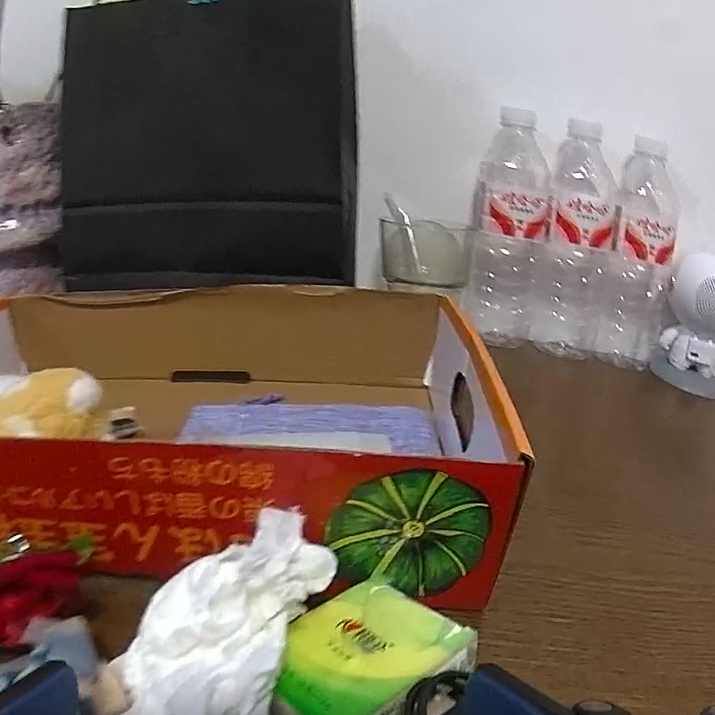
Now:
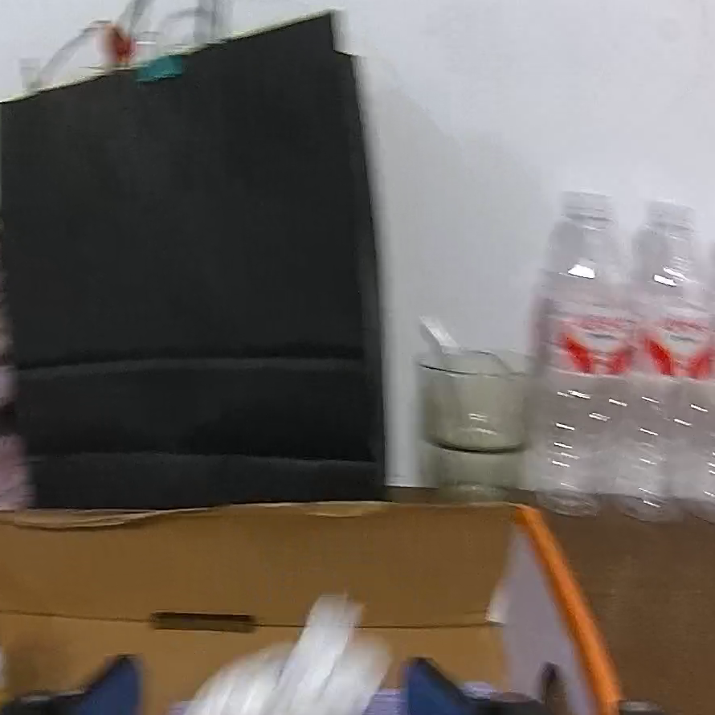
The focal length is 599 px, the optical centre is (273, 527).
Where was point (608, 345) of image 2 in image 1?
[527, 217]
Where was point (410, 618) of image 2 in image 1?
[363, 378]
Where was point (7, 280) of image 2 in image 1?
[62, 141]
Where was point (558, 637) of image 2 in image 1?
[460, 354]
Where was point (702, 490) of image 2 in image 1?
[607, 340]
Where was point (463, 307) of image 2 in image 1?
[418, 186]
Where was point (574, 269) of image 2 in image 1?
[505, 162]
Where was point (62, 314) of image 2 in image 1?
[111, 166]
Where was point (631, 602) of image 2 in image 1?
[534, 393]
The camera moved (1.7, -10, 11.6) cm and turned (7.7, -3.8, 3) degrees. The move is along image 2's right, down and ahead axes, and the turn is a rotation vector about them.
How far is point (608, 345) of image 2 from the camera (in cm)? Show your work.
Match in image 1: (527, 217)
Lens distortion: too large to triangulate
Depth by eye ≈ 32.6 cm
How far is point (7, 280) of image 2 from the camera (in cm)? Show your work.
Match in image 1: (62, 141)
Lens distortion: too large to triangulate
Depth by eye ≈ 35.5 cm
